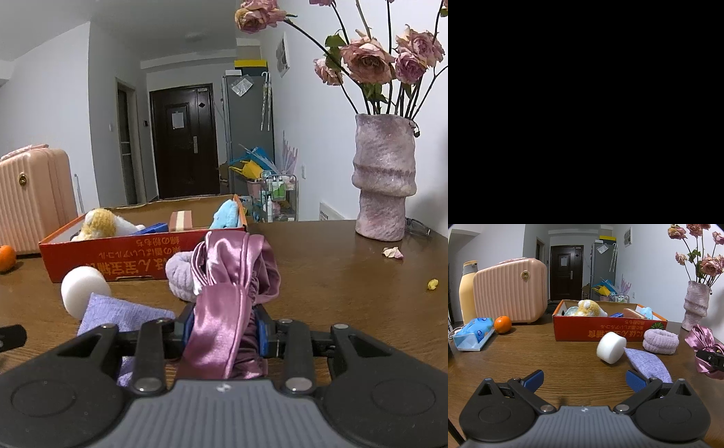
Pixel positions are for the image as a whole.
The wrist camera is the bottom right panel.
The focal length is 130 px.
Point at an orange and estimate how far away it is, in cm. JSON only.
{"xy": [502, 324], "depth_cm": 34.9}
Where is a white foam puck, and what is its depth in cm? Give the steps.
Position in the image: (611, 347)
Endpoints: (604, 361), (617, 334)
Size in the image = √((617 - 604)² + (361 - 334)²) = 30 px
Physical size ≈ 5.6 cm
Depth = focal length · physical size / size in the image = 130 · 5.6 / 30 = 24.3 cm
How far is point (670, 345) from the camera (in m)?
0.270
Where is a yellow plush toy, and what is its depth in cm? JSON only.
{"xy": [589, 308], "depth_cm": 34.2}
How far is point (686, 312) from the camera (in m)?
0.473
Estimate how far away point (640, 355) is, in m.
0.216
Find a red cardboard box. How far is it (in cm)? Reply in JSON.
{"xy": [603, 329], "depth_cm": 32.7}
